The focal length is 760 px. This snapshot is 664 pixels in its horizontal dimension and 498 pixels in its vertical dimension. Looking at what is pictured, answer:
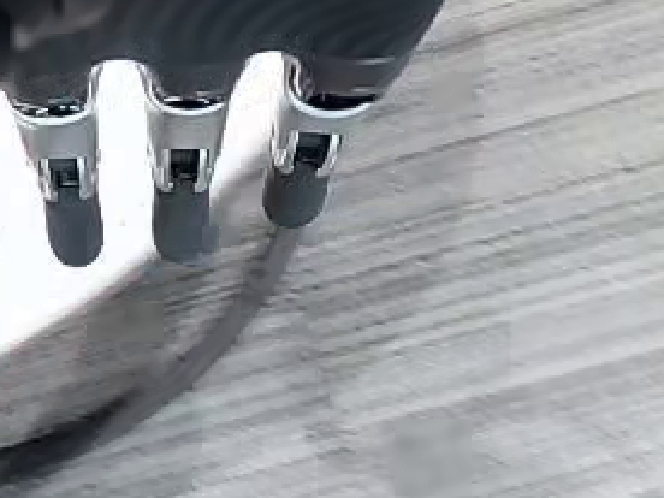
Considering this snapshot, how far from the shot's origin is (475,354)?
24.79 inches

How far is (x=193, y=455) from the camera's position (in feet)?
1.867

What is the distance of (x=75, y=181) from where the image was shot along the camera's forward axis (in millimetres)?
157

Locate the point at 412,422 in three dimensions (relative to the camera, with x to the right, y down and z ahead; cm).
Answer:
(5.8, 13.2, 61.3)

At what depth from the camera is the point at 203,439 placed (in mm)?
572

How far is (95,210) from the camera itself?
0.221 m

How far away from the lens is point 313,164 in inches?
9.73

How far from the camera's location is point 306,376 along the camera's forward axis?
596mm

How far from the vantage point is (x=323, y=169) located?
267 millimetres

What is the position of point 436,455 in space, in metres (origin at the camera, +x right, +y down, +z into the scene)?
(0.075, 0.157, 0.616)

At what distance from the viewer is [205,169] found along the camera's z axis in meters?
0.230
